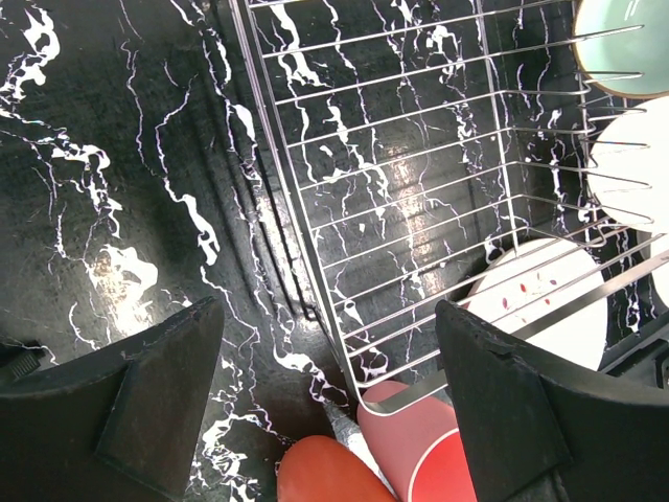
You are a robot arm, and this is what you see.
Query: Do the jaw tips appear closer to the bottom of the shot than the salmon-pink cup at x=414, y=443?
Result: No.
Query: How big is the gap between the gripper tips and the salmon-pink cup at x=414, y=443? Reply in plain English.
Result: From the end effector fingertips to the salmon-pink cup at x=414, y=443 it is 17.2 centimetres.
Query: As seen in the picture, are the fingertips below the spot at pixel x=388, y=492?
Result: No.
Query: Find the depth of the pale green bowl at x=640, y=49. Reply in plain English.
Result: The estimated depth of the pale green bowl at x=640, y=49 from the camera is 34.7 centimetres.
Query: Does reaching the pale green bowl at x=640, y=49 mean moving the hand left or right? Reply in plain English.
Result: To reach the pale green bowl at x=640, y=49, the hand has to go right.
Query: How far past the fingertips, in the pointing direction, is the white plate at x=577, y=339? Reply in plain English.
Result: The remaining forward travel before the fingers are even with the white plate at x=577, y=339 is 13.7 centimetres.
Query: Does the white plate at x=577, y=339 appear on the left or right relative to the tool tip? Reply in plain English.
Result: With the gripper as reference, the white plate at x=577, y=339 sits to the right.
